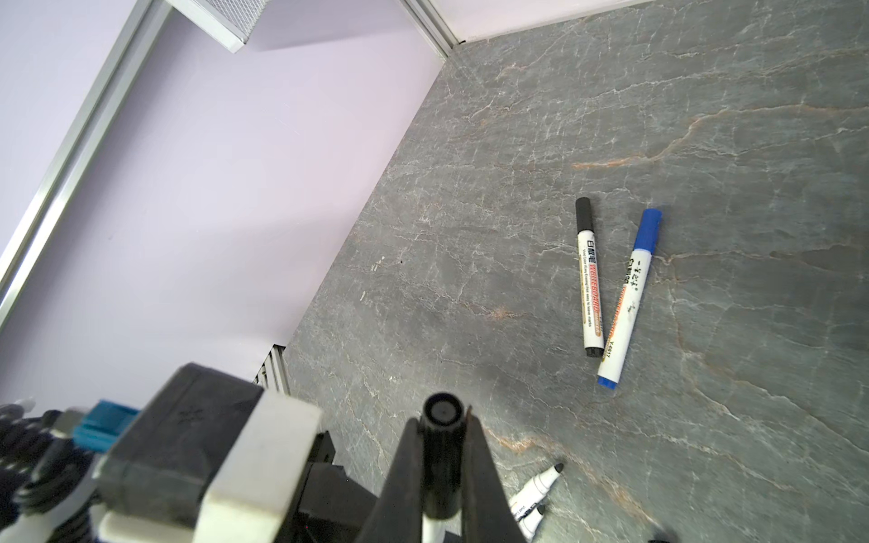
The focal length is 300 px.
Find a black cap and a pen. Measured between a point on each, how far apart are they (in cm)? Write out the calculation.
Black cap: at (584, 204), depth: about 29.1 cm
Pen: at (647, 234), depth: about 24.4 cm
Offset across the image: about 4.2 cm
Depth offset = 29.1 - 24.4 = 4.7 cm
Distance = sqrt(offset across the image^2 + depth offset^2) = sqrt(4.2^2 + 4.7^2) = 6.3 cm
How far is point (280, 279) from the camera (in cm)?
62.5
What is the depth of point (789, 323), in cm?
18.4
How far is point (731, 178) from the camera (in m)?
0.23
